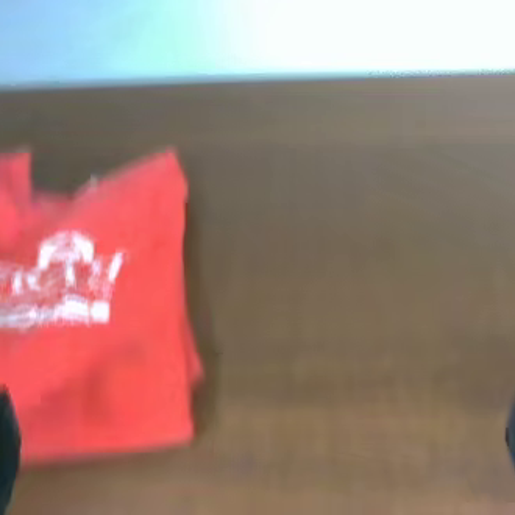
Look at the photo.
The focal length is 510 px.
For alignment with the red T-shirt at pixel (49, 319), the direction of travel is left.
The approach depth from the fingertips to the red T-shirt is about 0.19 m.
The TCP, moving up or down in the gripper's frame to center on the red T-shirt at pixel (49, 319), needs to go 0.11 m down.
